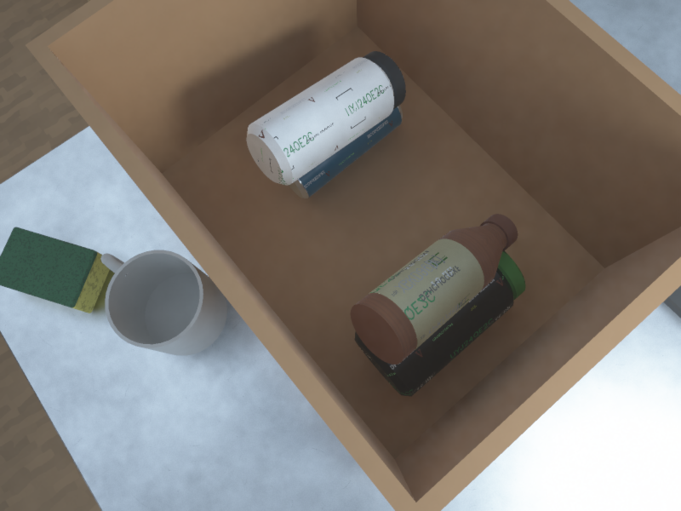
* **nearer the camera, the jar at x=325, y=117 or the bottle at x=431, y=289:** bottle
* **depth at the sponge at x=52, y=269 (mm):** 520
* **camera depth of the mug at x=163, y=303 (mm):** 543
